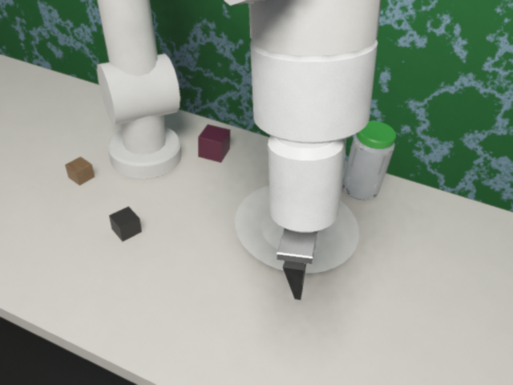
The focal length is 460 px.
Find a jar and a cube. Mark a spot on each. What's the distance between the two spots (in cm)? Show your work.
Jar: pixel (369, 160), depth ≈ 71.1 cm
Cube: pixel (79, 171), depth ≈ 73.3 cm
Gap in the image plane ≈ 45.9 cm
Depth gap = 73.3 - 71.1 = 2.2 cm
Total distance = √(gap in the image plane² + depth gap²) = √(45.9² + 2.2²) = 46.0 cm
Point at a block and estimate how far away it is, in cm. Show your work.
Position in the image: (214, 143)
Edge pixels: (209, 159), (217, 127)
Span in pixels = √((217 - 209)² + (159 - 127)²) = 33 px
True span ≈ 5.9 cm
Distance = focal length · true span / span in pixels = 460 · 5.9 / 33 = 82.2 cm
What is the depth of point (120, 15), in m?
0.633
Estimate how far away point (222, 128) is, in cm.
82.1
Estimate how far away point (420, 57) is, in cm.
101.6
